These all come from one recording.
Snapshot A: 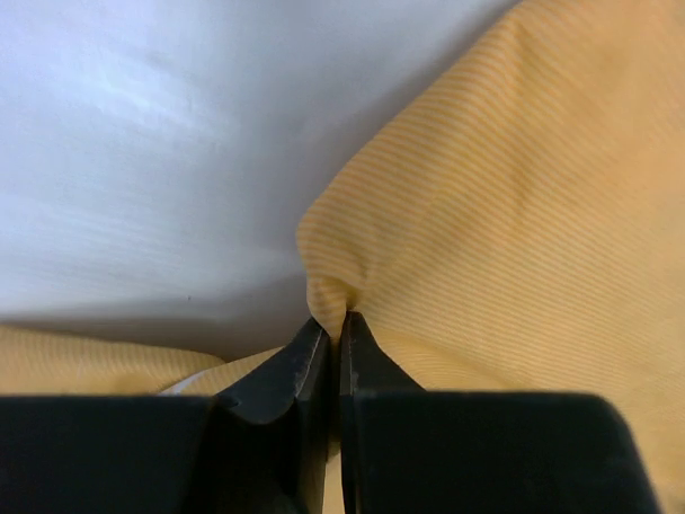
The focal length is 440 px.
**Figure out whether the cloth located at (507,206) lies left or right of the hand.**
Right.

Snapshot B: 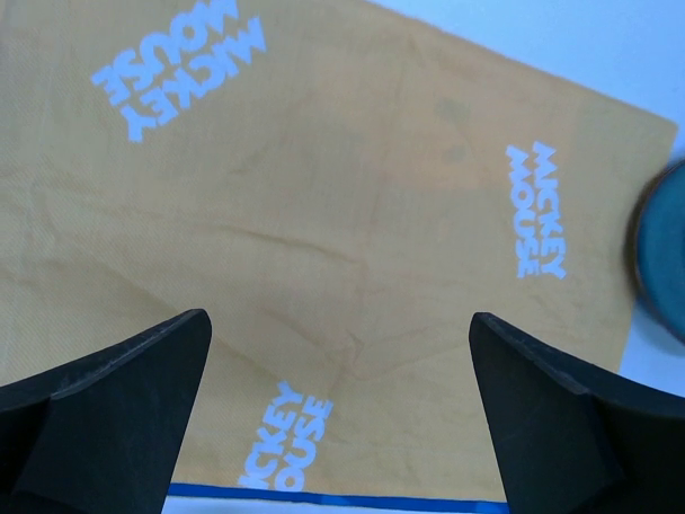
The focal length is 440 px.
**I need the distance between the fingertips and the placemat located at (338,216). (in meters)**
~0.215 metres.

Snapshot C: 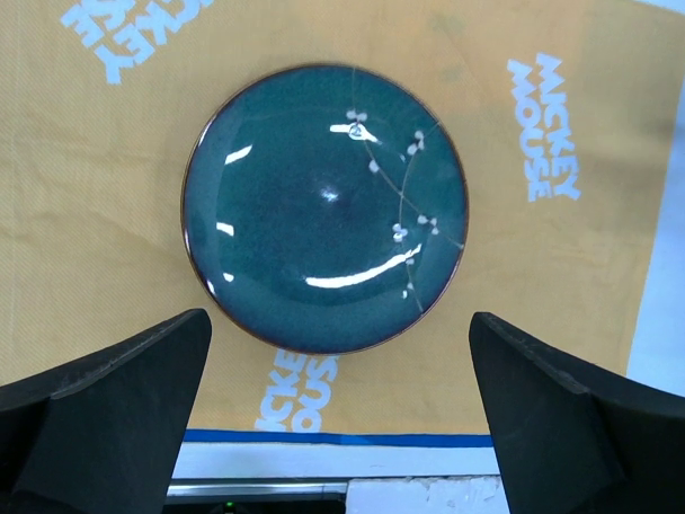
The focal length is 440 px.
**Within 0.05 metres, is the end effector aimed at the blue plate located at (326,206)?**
No.

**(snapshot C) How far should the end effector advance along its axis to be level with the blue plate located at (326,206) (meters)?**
~0.173 metres.

